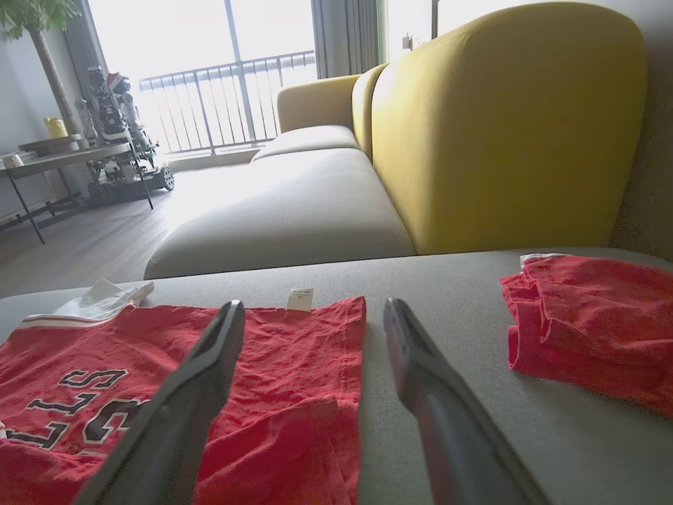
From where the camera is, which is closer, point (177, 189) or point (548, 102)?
point (548, 102)

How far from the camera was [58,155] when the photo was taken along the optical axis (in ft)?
7.03

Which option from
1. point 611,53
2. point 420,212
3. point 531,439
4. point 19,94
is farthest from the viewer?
point 19,94

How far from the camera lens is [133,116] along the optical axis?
253.8 centimetres

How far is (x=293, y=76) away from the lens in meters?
3.33

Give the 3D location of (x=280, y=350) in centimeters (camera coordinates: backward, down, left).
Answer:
(-31.8, 9.0, 5.2)

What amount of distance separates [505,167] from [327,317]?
0.40 metres

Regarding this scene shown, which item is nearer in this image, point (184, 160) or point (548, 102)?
point (548, 102)

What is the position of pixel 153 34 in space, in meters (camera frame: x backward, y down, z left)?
(-3.136, -2.088, 1.741)

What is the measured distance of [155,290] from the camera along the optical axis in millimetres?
462

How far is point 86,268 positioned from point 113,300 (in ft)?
4.50

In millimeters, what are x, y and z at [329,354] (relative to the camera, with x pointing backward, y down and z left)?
(-306, 89, 6)

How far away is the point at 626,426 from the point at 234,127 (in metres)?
3.76

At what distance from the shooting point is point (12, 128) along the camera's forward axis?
2.52 metres

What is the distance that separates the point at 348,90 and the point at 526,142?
2138 millimetres

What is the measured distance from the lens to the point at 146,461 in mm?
60

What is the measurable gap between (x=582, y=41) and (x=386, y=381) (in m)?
0.54

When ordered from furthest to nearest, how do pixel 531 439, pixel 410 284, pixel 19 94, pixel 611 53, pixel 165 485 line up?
pixel 19 94 > pixel 611 53 > pixel 410 284 > pixel 531 439 > pixel 165 485

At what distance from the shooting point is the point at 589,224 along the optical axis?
1.941 ft

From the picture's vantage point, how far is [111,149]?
2.05 m

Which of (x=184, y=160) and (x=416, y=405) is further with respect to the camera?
(x=184, y=160)

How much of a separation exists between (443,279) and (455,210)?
0.23m

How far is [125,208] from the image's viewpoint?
94.81 inches
